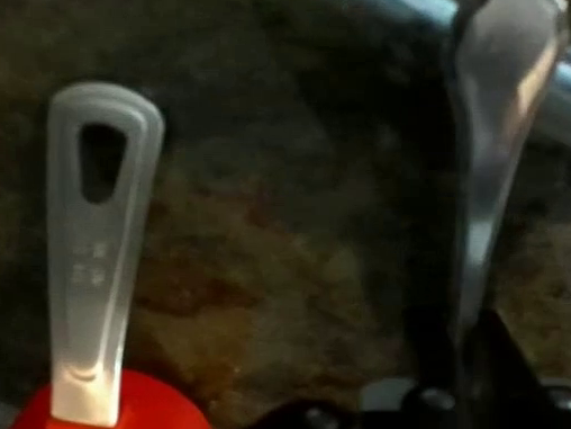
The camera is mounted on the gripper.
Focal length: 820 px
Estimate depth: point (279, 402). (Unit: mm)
197 mm.
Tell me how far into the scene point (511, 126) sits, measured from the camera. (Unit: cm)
13.8 cm.
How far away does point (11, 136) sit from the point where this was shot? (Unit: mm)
157 mm.
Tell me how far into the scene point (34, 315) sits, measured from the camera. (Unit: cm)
18.7 cm.
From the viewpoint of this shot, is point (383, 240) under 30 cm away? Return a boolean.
True
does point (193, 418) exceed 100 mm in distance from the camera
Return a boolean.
True
